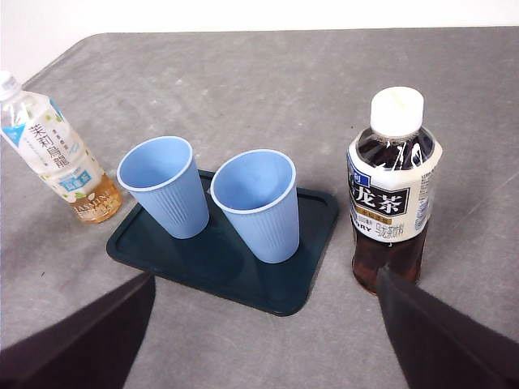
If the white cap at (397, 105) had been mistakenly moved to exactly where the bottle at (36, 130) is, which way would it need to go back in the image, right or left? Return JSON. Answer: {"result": "right"}
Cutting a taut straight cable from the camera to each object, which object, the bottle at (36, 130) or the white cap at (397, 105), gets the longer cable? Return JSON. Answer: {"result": "the bottle"}
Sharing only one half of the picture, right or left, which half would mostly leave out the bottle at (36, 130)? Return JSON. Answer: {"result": "right"}
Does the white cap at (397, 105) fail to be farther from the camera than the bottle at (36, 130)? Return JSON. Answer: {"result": "yes"}
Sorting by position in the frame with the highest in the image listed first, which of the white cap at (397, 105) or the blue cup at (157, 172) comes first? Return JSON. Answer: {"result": "the white cap"}
